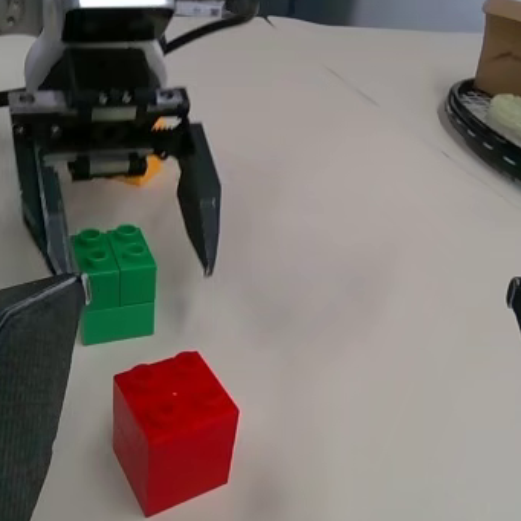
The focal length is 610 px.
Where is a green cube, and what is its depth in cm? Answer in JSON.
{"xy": [119, 323], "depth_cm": 24.8}
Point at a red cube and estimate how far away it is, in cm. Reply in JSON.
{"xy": [176, 417], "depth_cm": 18.0}
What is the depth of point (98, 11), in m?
0.21
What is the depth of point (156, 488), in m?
0.18
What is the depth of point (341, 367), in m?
0.26
